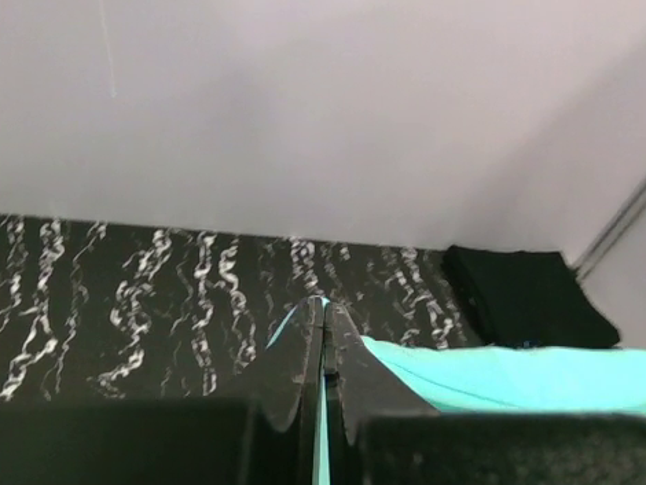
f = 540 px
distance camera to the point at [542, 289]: 1014 mm
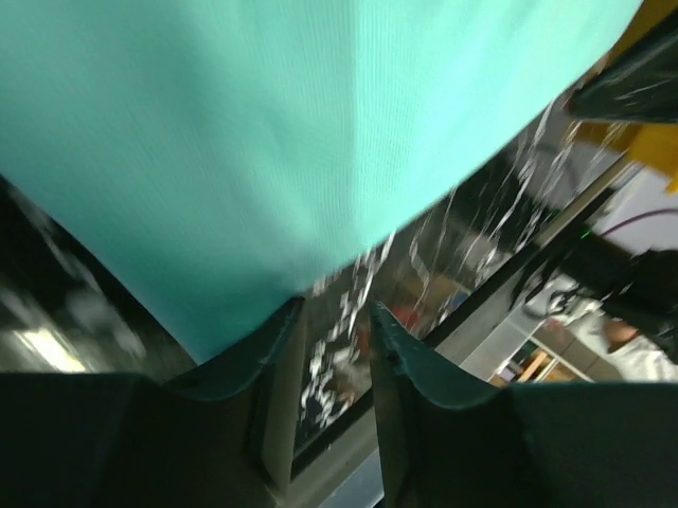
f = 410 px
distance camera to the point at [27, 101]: 61 mm
